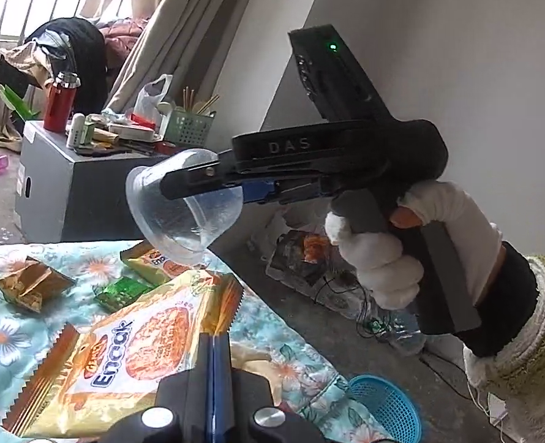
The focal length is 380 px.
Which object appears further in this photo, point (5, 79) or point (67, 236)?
point (5, 79)

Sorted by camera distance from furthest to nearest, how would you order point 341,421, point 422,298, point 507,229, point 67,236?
point 507,229 > point 67,236 > point 341,421 > point 422,298

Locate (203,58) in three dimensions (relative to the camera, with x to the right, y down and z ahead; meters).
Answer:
(-0.266, -0.686, 1.453)

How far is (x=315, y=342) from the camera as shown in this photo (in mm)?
1369

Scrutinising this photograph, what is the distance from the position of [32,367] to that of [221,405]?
0.945 ft

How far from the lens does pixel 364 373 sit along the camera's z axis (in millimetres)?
1325

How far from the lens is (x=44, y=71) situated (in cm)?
128.2

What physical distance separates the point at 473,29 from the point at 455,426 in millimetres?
1749

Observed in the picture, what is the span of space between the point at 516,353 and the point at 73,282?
45.1 centimetres

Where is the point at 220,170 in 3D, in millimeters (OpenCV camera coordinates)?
(-31, -31, 222)

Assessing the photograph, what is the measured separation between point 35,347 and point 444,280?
13.93 inches

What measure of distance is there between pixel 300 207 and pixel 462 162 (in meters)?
0.861

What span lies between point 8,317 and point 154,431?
33.9cm

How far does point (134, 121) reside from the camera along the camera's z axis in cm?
126.4

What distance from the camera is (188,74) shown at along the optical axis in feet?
4.821

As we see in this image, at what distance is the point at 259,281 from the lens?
62.04 inches

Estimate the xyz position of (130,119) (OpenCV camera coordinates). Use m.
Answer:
(-0.483, -0.365, 1.210)

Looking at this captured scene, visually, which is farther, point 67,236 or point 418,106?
point 418,106

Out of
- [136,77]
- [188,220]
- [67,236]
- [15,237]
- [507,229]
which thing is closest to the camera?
[188,220]

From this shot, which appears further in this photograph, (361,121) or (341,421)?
(341,421)

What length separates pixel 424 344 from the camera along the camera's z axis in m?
1.707

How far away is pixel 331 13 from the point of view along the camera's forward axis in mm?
1335

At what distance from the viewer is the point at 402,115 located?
1707 mm
